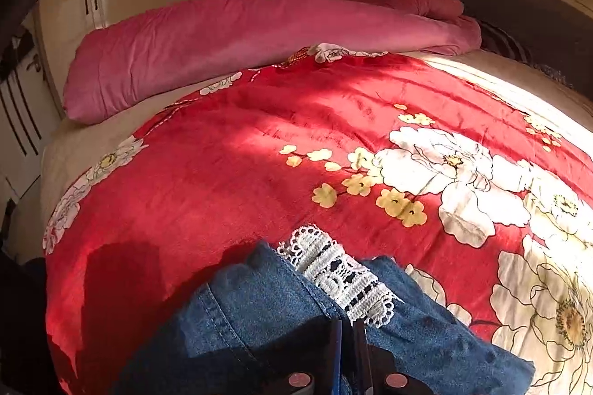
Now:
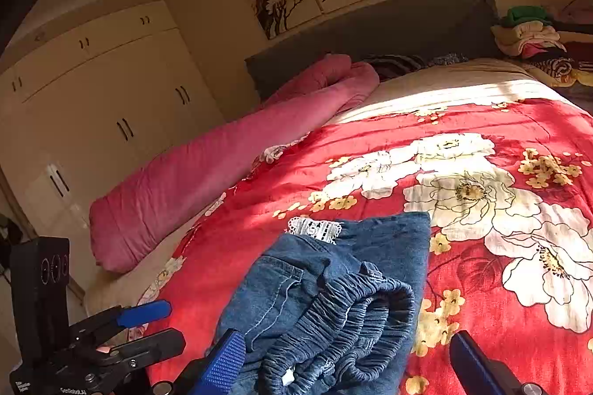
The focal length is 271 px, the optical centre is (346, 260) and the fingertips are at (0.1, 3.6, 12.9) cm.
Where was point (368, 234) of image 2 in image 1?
[433, 359]
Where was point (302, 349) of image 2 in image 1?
out of view
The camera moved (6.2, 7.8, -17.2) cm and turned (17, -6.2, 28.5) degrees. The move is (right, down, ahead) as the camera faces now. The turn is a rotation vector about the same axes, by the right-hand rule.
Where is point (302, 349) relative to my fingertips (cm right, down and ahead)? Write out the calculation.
Match in image 1: out of view, so can't triangulate
Depth ≈ 17.4 cm
Right of the camera ≈ -3.0 cm
Down from the camera ≈ 6.0 cm
From the fingertips = (right, down, depth) − fingertips = (-3.0, 6.0, 17.4) − (0.1, 3.6, 12.9) = (-3.1, 2.4, 4.5) cm
Between the fingers? no
